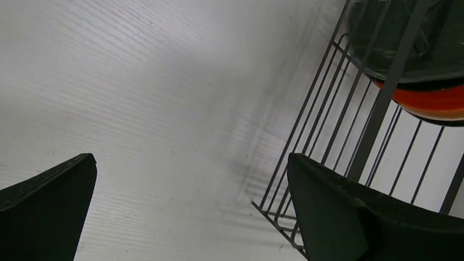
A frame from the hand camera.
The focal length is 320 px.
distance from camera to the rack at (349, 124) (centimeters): 43
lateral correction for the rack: right
